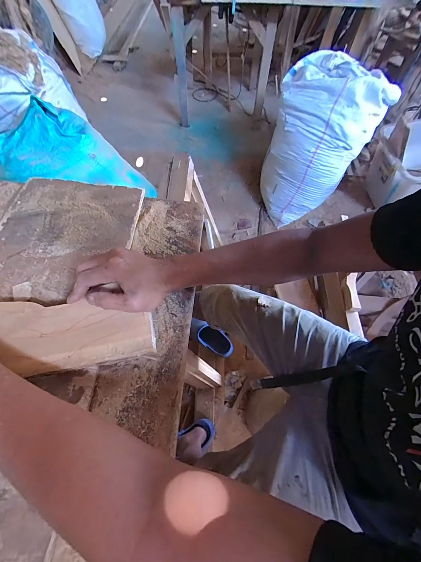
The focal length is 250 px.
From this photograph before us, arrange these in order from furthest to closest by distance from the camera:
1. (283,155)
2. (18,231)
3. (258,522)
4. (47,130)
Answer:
(283,155)
(47,130)
(18,231)
(258,522)

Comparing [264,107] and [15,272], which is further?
[264,107]

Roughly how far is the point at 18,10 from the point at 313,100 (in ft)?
4.911

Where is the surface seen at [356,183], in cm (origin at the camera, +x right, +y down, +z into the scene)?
(98.8, -66.2, 167.7)

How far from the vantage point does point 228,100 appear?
2030 mm

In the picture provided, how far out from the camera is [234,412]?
40.47 inches

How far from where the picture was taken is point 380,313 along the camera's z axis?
122.4cm

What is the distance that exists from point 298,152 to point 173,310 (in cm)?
115.4

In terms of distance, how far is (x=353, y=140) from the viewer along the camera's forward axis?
3.693 ft

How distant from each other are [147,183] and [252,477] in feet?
4.479

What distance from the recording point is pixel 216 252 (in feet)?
1.297

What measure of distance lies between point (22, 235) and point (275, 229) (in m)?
1.369

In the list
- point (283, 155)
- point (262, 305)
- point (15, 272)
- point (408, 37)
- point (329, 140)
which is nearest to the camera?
point (15, 272)

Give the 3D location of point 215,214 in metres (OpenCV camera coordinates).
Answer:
(0.034, -0.428, 1.604)

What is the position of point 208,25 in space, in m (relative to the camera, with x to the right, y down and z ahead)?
(-0.017, -1.778, 1.724)

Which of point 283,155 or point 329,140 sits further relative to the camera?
point 283,155

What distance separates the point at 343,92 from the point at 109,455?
134.1 cm

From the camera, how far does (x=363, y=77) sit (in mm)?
974

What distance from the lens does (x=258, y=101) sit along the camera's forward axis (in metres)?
1.800

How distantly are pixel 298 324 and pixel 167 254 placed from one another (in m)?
0.361

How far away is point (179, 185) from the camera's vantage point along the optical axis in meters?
0.890

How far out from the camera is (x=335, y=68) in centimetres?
104.4

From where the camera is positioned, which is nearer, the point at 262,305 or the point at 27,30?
the point at 262,305
